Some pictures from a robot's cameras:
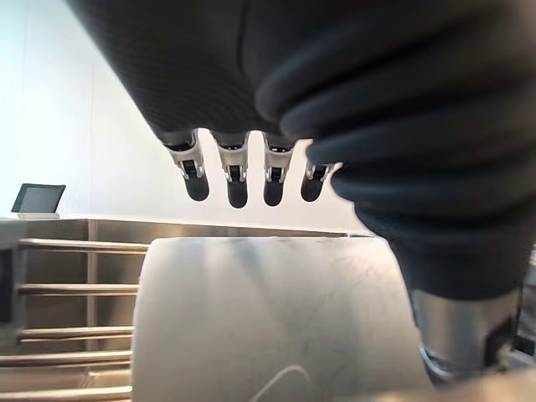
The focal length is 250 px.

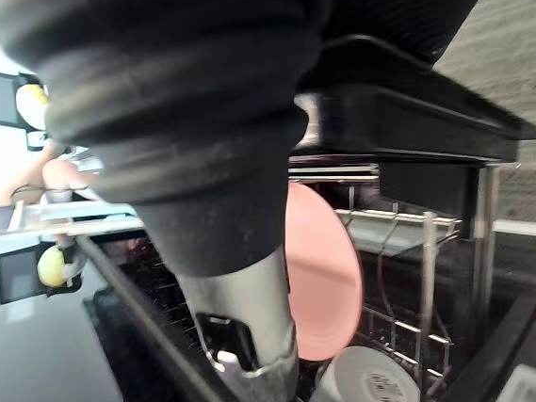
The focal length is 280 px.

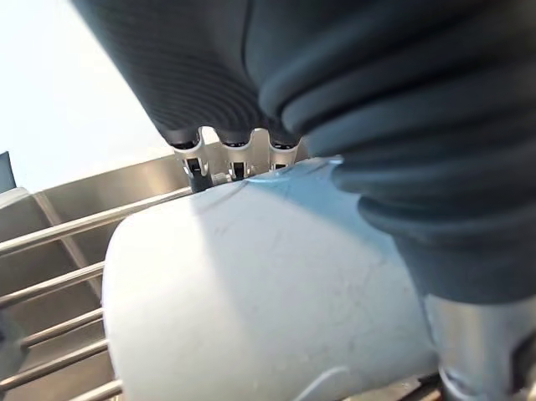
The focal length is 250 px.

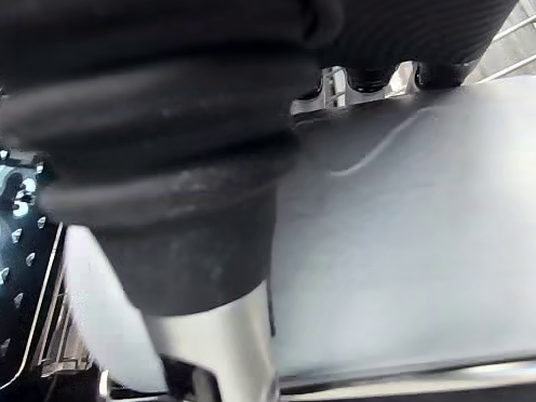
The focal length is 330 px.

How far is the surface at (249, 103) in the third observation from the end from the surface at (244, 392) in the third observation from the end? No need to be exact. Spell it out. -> seven centimetres
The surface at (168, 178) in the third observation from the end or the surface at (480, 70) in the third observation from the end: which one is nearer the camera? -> the surface at (168, 178) in the third observation from the end
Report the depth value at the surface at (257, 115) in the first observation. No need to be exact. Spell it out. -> eight centimetres
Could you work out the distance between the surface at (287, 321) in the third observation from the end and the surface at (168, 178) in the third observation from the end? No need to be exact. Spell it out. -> five centimetres
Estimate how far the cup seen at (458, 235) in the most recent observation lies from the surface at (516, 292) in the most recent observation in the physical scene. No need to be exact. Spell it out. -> two centimetres
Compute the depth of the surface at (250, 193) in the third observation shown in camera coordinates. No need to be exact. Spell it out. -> eight centimetres
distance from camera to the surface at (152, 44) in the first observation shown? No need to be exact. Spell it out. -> six centimetres
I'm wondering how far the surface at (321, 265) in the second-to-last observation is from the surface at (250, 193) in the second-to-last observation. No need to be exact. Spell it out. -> three centimetres
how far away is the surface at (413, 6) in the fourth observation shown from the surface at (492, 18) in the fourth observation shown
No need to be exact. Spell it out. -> two centimetres
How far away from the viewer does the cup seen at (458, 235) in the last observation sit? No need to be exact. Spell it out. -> eight centimetres
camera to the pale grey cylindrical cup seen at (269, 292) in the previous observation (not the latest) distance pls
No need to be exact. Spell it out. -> seven centimetres
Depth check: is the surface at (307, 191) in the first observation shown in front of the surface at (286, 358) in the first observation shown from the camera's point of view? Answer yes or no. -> no
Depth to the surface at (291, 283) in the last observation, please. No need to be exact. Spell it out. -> eight centimetres
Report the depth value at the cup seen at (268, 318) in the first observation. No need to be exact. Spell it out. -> six centimetres
